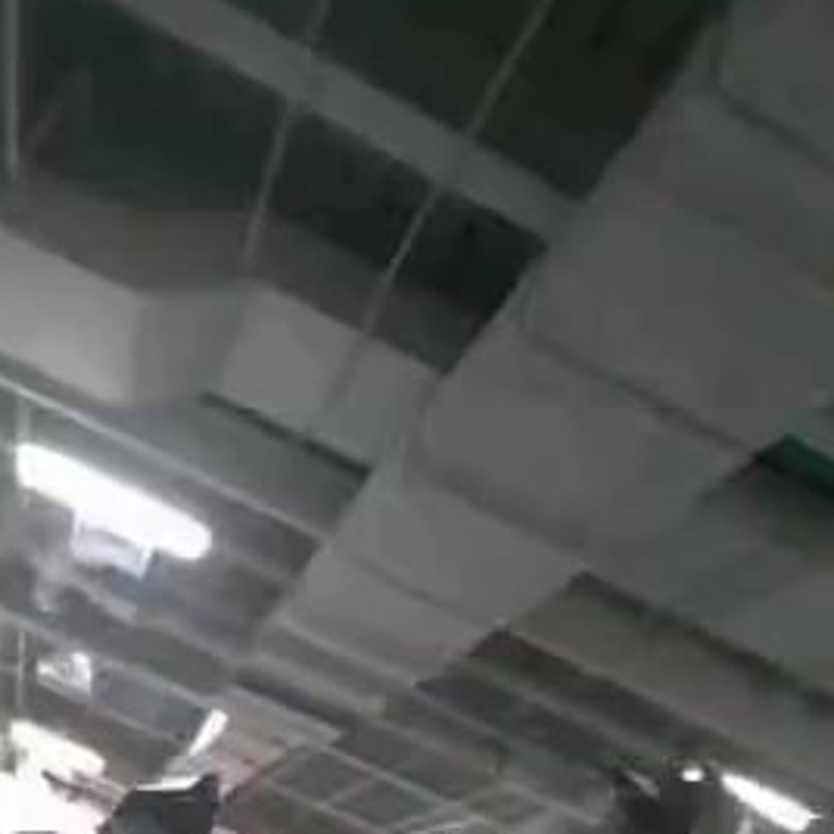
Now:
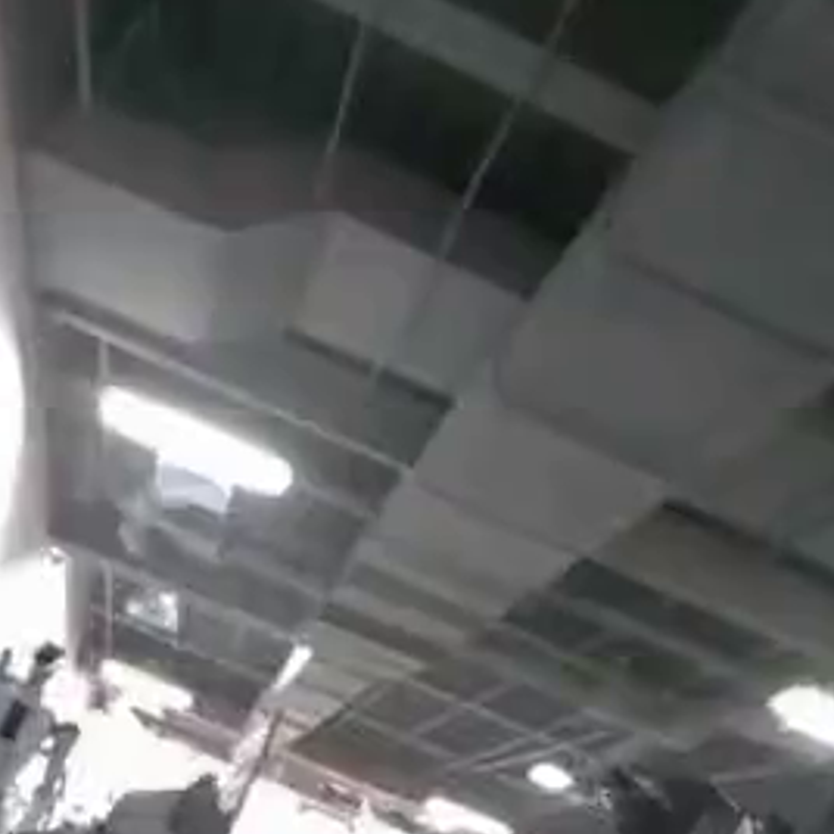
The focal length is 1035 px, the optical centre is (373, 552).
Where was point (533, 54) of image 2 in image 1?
[454, 141]
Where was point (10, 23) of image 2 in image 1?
out of view
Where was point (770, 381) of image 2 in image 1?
[675, 464]
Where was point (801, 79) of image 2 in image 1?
[702, 180]
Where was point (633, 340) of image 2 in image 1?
[545, 420]
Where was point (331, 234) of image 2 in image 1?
[255, 304]
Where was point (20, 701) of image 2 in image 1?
out of view
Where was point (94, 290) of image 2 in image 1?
[14, 347]
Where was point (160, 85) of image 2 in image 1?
[89, 149]
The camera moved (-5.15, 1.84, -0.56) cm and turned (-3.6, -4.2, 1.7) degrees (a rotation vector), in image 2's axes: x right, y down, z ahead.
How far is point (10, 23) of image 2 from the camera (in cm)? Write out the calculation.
Same point in image 1: out of view, so can't triangulate
Estimated depth ≈ 419.2 cm
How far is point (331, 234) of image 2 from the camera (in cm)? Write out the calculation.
Same point in image 1: (255, 304)
Lens distortion: small
With the camera's turn undone = (255, 304) rotated by (3.6, 4.2, -1.7) degrees = (322, 238)
Shift in x = 322 − 331 = -9 px, too small to triangulate
Estimated depth ≈ 509.9 cm
